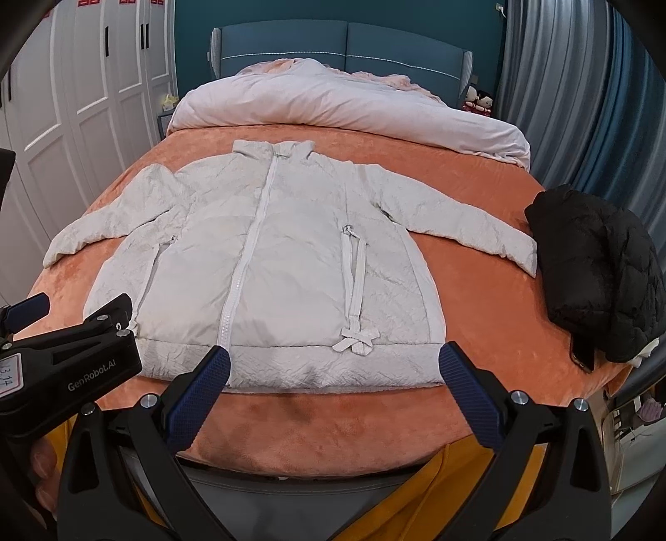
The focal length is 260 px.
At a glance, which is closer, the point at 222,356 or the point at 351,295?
the point at 222,356

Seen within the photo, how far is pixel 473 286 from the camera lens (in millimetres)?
391

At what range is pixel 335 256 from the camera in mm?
352

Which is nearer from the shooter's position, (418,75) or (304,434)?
(304,434)

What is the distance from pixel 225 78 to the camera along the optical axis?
33.15 inches

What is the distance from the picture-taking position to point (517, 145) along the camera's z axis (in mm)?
920

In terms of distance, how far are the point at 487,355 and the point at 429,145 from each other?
885 mm

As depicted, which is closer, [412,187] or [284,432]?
[284,432]

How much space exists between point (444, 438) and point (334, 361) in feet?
0.551

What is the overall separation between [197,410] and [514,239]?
23.82 inches

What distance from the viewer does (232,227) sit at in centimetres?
39.8

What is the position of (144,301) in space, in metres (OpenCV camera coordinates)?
(-0.254, 0.041, 0.279)

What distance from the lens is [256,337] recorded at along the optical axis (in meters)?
0.261

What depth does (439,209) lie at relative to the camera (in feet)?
1.692

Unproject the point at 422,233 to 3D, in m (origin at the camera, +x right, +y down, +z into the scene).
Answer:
(0.179, -0.073, 0.477)

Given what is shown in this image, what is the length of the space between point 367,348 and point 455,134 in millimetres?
1004

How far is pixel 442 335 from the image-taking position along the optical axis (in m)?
0.300
